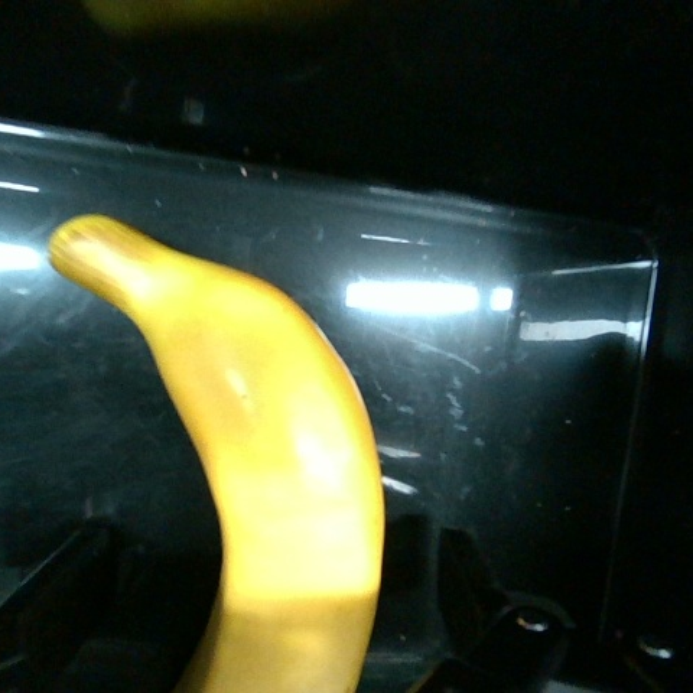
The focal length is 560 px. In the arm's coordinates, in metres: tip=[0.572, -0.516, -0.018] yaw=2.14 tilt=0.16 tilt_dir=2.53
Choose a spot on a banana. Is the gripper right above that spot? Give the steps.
Banana: at (266, 397)
Where the gripper would land: (275, 564)
Error right in the image ~ -0.005 m
Error up in the image ~ 0.055 m
Image right, in the arm's axes = (cos(yaw), sin(yaw)) = (cos(2.14), sin(2.14)) = (-0.539, 0.842)
Image up, in the arm's axes = (-sin(yaw), cos(yaw)) = (-0.842, -0.539)
Move = error right * image right + error up * image up = -0.005 * (-0.539, 0.842) + 0.055 * (-0.842, -0.539) = (-0.044, -0.034) m
Target = tip + move = (0.572, -0.516) + (-0.044, -0.034) = (0.528, -0.550) m
Length of the move = sqrt((-0.044)**2 + (-0.034)**2) = 0.056 m
Lined up (within 0.02 m)? 0.056 >= 0.02, so no
